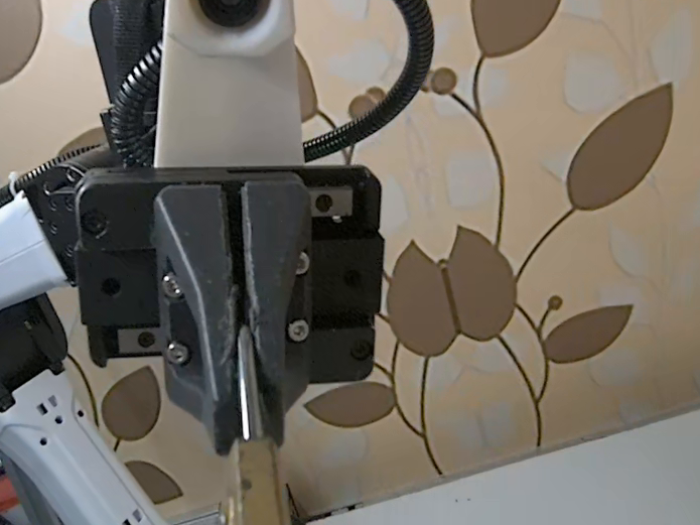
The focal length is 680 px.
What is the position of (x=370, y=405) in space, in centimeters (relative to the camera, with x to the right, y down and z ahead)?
(2.3, 16.4, 84.5)

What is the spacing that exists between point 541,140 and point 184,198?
0.635 meters

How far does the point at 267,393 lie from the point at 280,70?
0.098 metres

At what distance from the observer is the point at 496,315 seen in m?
0.824

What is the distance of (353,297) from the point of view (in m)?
0.237

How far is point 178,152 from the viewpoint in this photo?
217 millimetres

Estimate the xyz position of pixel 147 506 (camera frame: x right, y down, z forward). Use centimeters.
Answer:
(-15.7, 17.6, 51.5)

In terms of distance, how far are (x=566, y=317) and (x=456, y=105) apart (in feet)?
0.907

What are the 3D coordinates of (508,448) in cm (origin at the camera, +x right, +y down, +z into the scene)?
(19.6, 21.9, 87.7)

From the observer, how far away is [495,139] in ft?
2.503

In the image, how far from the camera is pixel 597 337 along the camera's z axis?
844mm

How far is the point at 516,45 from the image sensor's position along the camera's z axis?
736mm

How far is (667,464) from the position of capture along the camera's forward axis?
73.5 centimetres

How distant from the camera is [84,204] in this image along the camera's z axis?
0.202 metres

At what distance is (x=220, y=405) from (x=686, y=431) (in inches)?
29.34

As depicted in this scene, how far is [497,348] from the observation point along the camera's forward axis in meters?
0.837
